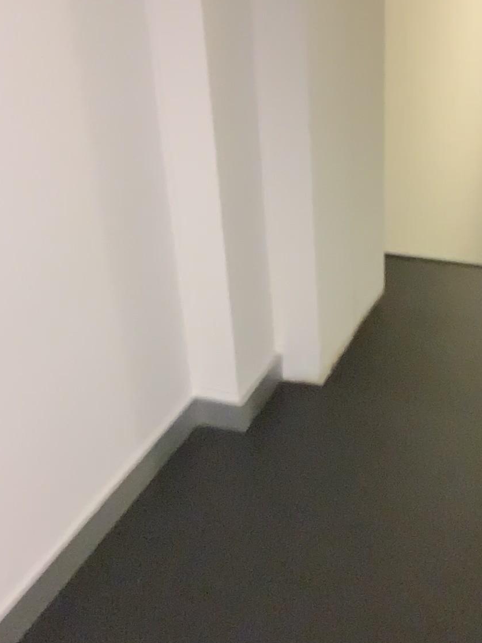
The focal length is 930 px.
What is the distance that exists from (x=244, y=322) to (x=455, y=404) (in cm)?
59

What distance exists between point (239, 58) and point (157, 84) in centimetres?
29

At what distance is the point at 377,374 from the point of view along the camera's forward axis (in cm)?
250

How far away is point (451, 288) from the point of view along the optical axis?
2.95 metres

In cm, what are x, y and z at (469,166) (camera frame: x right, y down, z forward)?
(115, -78, 461)

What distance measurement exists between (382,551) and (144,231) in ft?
2.74

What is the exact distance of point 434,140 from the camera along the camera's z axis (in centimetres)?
438

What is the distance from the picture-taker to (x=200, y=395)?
2.29m

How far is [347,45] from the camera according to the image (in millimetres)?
2336

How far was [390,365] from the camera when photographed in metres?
2.54

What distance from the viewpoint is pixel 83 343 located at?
6.11 ft

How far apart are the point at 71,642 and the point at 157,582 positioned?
204 mm

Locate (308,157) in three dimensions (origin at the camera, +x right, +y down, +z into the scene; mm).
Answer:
(160, -386, 2179)

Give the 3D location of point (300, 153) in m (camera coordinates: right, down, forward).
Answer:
(0.14, -0.40, 2.18)

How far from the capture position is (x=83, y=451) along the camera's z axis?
1.92 metres

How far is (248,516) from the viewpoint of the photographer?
2.03m
